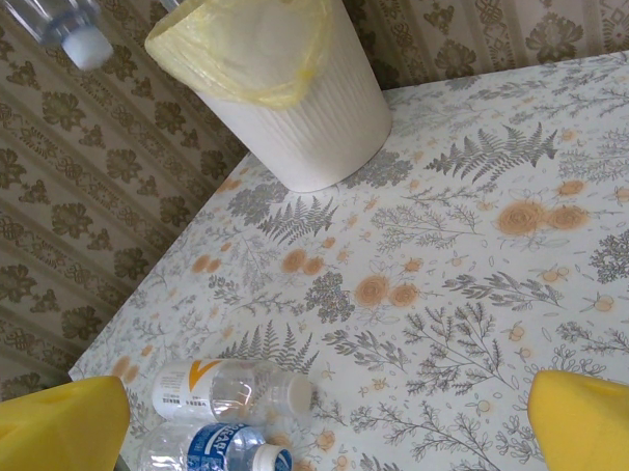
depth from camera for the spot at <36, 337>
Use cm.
Approximately 72.4 cm.
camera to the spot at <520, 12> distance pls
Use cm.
Close to 52.8 cm.
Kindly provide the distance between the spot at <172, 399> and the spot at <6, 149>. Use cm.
It comes to 53.8 cm.
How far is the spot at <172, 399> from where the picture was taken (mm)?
419 mm from the camera.
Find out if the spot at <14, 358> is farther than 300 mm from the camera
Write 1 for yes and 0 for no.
1
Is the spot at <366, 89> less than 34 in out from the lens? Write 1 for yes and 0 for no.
1
